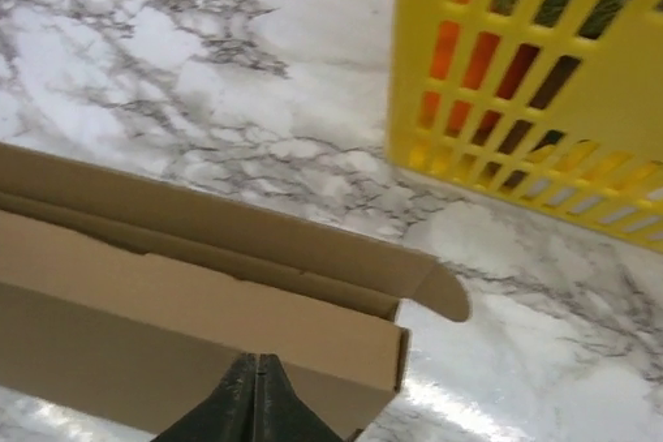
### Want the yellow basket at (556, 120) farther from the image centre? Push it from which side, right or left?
left

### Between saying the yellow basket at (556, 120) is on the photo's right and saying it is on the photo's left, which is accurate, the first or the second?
the first

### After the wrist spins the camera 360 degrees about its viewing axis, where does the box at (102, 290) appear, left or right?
left

